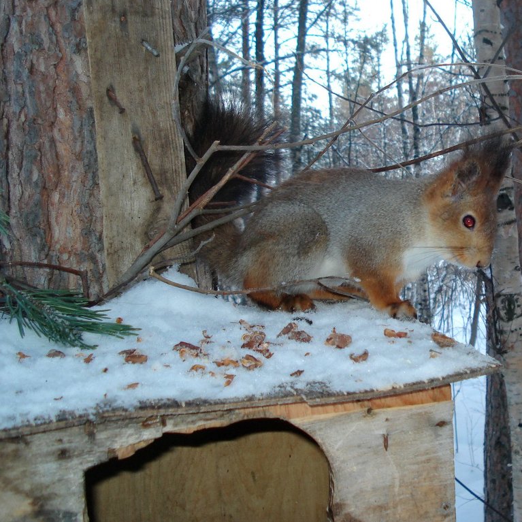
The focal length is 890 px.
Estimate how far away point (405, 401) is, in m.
0.46
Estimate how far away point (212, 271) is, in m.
0.62
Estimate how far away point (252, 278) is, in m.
0.58
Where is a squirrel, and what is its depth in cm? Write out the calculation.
Pixel: (350, 222)
Edges: (219, 227), (494, 224)
Size in the image = sqrt((494 - 219)^2 + (227 - 224)^2) = 275 px
True size ≈ 19.0 cm
Depth = focal length * true size / size in the image = 890 * 19.0 / 275 = 61.5 cm
